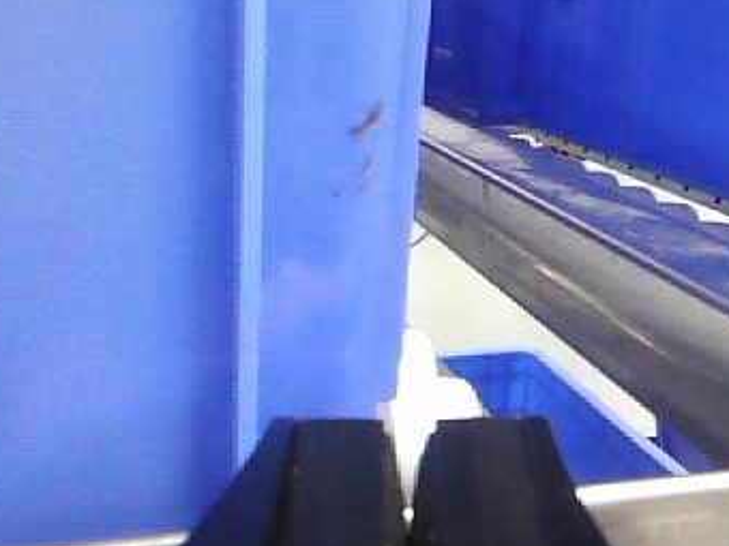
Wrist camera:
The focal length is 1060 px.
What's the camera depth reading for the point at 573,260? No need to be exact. 380 millimeters
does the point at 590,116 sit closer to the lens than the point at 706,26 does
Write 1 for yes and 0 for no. 0
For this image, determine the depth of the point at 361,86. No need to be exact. 181 millimeters
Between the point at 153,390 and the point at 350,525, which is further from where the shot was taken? The point at 153,390
